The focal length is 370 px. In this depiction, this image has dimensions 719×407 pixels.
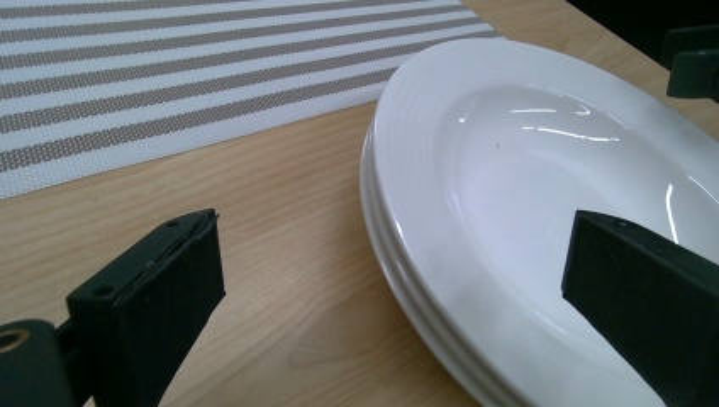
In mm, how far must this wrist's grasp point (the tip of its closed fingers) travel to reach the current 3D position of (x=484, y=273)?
36

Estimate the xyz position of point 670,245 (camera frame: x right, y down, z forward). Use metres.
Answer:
(0.061, 0.008, 0.071)

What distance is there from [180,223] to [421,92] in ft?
0.399

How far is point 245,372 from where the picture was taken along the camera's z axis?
5.14 inches

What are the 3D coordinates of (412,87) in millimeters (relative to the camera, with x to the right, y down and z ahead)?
(24, -52, 165)

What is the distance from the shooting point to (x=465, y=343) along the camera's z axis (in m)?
0.103

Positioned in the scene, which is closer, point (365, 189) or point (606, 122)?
point (365, 189)

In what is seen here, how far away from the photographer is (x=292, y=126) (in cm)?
20.7

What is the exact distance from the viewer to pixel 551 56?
21.9cm

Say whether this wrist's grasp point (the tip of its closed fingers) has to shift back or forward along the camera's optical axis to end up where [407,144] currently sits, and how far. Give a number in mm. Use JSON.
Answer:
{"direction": "forward", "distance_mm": 31}

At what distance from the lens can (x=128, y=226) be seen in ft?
0.494

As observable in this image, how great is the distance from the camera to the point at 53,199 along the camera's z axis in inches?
5.87

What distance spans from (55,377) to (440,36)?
1.087 ft

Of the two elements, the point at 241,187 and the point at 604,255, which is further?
the point at 241,187

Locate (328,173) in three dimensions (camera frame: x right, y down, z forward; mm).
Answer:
(-17, -16, 193)

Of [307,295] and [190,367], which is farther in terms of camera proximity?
[307,295]

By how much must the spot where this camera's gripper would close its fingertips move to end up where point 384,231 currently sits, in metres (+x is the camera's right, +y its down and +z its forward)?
(-0.001, 0.002, 0.012)

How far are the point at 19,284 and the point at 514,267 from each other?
0.191 metres

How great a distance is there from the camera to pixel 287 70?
0.769ft

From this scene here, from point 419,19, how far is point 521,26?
0.123 m

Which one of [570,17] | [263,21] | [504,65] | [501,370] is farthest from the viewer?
[570,17]

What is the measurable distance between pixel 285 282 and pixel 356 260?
1.32 inches

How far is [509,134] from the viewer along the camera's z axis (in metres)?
0.204

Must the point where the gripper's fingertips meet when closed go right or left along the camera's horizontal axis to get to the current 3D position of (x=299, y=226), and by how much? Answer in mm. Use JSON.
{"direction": "left", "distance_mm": 37}

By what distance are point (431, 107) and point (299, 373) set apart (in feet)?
0.402

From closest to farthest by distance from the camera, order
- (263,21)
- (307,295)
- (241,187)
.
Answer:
1. (307,295)
2. (241,187)
3. (263,21)

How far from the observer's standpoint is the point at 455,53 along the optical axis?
0.191m
